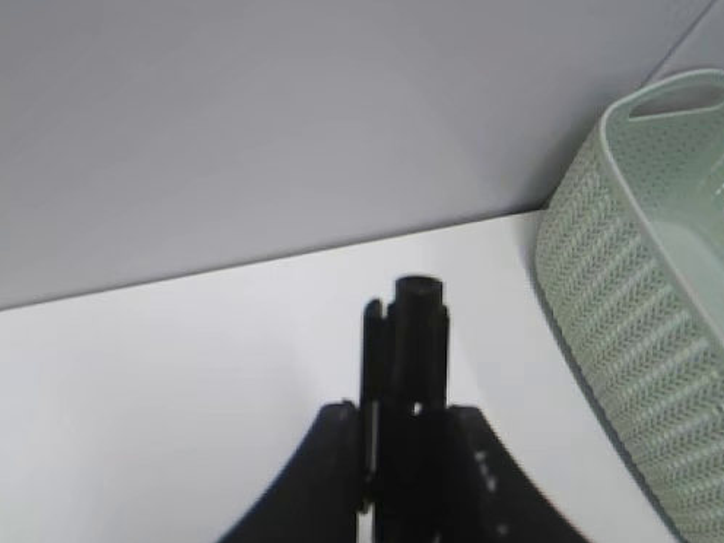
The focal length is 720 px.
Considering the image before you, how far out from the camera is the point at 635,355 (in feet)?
0.936

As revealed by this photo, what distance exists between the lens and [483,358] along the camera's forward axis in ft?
1.047

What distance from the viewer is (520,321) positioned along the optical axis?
0.336 metres

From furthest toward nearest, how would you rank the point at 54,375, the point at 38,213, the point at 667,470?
the point at 667,470 > the point at 54,375 > the point at 38,213

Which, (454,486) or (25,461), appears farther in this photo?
(25,461)

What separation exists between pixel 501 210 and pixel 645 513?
0.156m

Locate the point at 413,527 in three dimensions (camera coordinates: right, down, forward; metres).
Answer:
(0.008, 0.040, 0.114)

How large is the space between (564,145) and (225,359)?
0.185 meters

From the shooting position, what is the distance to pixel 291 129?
0.248 m

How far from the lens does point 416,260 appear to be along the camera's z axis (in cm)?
33.6

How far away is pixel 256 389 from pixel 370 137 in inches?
4.19

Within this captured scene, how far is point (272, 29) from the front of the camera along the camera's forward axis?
0.207m

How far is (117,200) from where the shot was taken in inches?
9.64

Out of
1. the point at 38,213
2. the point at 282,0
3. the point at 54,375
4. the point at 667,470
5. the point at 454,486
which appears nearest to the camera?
the point at 454,486

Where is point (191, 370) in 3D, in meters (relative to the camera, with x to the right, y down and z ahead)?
(-0.065, 0.038, 0.278)

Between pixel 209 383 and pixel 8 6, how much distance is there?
0.151 metres

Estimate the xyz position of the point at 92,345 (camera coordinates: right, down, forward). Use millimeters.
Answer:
(-100, 27, 272)

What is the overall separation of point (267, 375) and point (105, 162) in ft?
0.342

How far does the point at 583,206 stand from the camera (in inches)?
11.76

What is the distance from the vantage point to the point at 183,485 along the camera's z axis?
256 mm

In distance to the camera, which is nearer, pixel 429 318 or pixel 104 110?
pixel 429 318

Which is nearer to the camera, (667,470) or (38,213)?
(38,213)

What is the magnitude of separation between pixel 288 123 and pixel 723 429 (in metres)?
0.187
